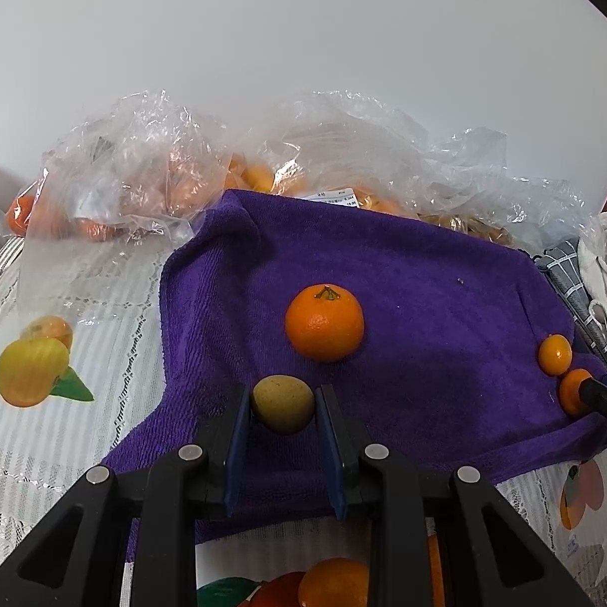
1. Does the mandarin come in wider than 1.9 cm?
yes
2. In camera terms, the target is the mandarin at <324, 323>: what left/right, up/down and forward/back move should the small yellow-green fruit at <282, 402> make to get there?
right by 2.0 cm, up by 2.8 cm, forward by 4.1 cm
